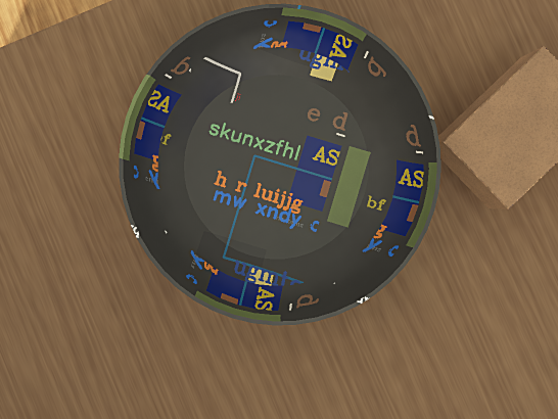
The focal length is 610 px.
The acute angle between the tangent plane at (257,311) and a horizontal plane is 72 deg.
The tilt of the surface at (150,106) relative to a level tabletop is 62 deg.
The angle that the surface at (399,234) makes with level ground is 60 deg.
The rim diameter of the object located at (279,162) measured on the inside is 0.203 m.
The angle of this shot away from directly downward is 3 deg.
